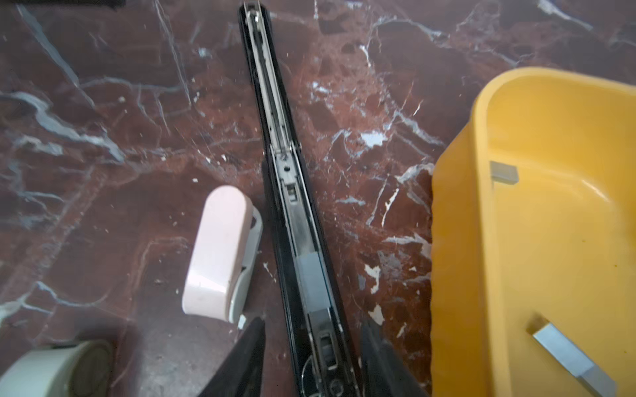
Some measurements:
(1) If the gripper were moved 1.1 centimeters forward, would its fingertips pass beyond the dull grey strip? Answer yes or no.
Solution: no
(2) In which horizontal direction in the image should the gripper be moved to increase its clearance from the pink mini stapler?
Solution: right
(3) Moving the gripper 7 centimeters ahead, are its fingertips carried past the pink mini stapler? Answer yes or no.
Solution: yes
